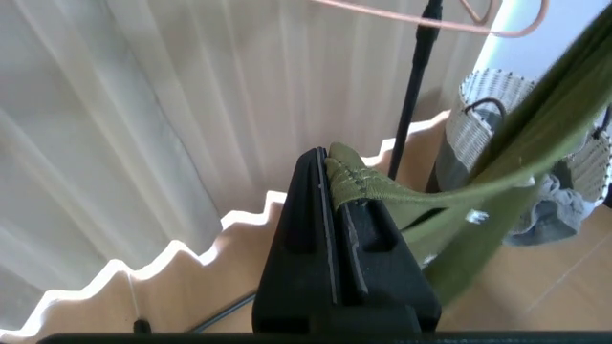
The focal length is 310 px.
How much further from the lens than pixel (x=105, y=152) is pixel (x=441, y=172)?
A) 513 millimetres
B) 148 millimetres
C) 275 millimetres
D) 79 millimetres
C)
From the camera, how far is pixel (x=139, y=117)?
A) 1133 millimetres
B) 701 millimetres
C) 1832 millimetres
B)
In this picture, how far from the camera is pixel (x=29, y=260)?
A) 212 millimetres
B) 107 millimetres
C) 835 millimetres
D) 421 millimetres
C)
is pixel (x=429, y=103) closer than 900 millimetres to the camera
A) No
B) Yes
A)
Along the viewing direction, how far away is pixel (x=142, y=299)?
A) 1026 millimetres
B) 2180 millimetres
A)
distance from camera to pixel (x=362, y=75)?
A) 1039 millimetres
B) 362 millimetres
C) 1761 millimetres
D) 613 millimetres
A)
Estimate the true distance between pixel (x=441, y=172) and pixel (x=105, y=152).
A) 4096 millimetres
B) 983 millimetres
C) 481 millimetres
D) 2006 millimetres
B)
